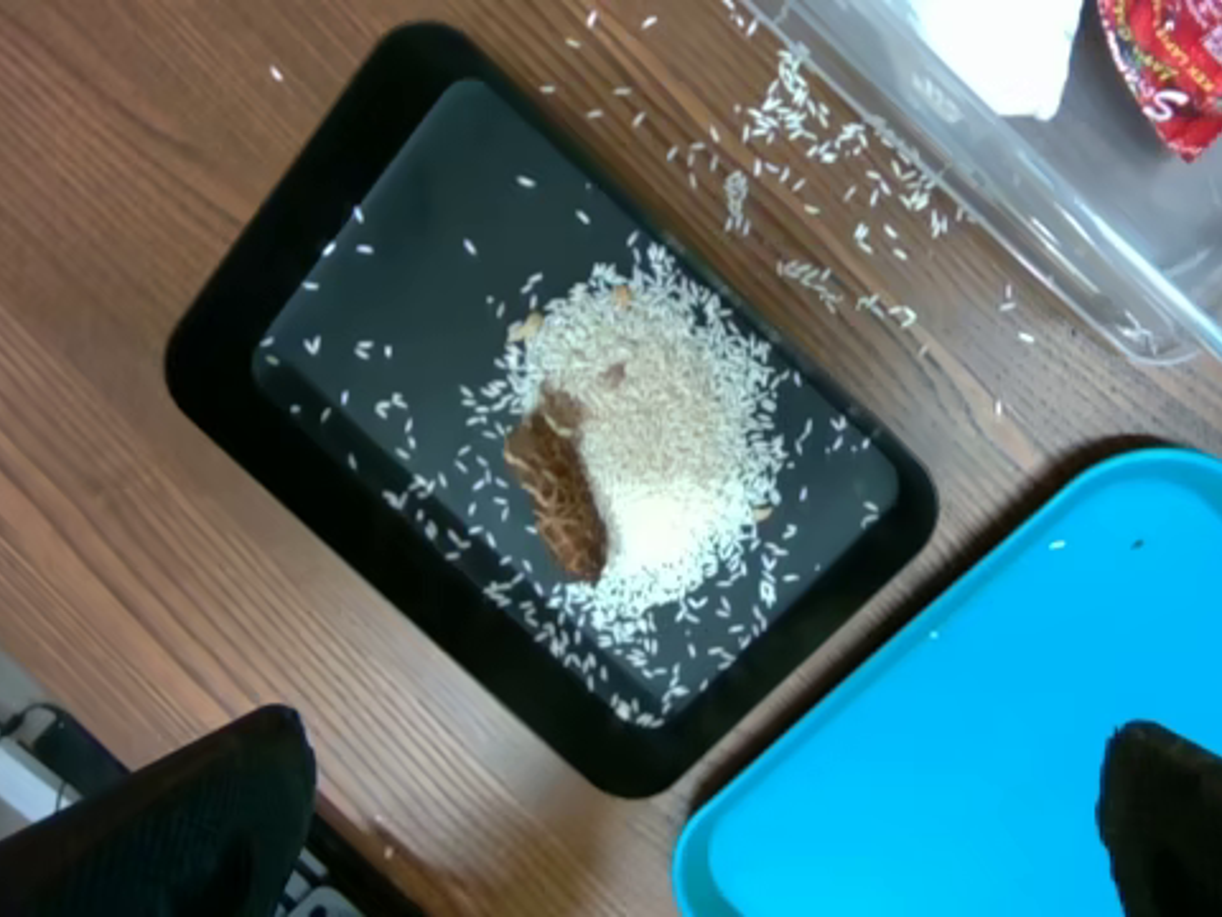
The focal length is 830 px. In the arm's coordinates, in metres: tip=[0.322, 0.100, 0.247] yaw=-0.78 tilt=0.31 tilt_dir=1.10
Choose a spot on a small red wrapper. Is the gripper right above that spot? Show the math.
Small red wrapper: at (1207, 52)
Spot straight below the gripper: (767, 446)
Offset right in the image ~ 0.147 m
Offset up in the image ~ 0.143 m
Image right, in the arm's axes = (cos(yaw), sin(yaw)) = (cos(-0.78), sin(-0.78)) = (0.711, -0.703)
Image up, in the arm's axes = (-sin(yaw), cos(yaw)) = (0.703, 0.711)
Move = offset right * image right + offset up * image up = 0.147 * (0.711, -0.703) + 0.143 * (0.703, 0.711) = (0.205, -0.002) m
Target = tip + move = (0.322, 0.100) + (0.205, -0.002) = (0.527, 0.098) m
Distance to move = sqrt(0.205**2 + (-0.002)**2) = 0.205 m
Lined up (within 0.02 m)? 0.205 >= 0.02, so no
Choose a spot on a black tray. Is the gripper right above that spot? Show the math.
Black tray: at (263, 360)
Spot straight below the gripper: (767, 446)
Offset right in the image ~ -0.218 m
Offset up in the image ~ 0.032 m
Image right, in the arm's axes = (cos(yaw), sin(yaw)) = (cos(-0.78), sin(-0.78)) = (0.711, -0.703)
Image up, in the arm's axes = (-sin(yaw), cos(yaw)) = (0.703, 0.711)
Move = offset right * image right + offset up * image up = -0.218 * (0.711, -0.703) + 0.032 * (0.703, 0.711) = (-0.133, 0.176) m
Target = tip + move = (0.322, 0.100) + (-0.133, 0.176) = (0.189, 0.276) m
Distance to move = sqrt((-0.133)**2 + 0.176**2) = 0.221 m
Lined up (within 0.02 m)? 0.221 >= 0.02, so no
